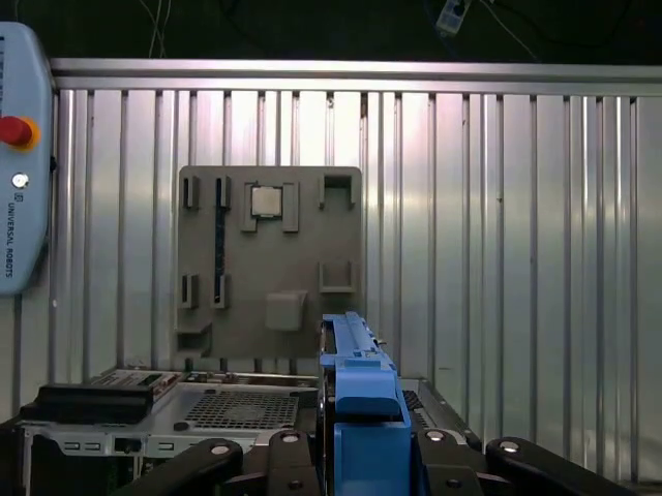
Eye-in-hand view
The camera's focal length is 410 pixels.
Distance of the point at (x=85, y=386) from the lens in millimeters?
335
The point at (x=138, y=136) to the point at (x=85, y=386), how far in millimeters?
283
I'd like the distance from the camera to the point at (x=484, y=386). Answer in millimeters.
472
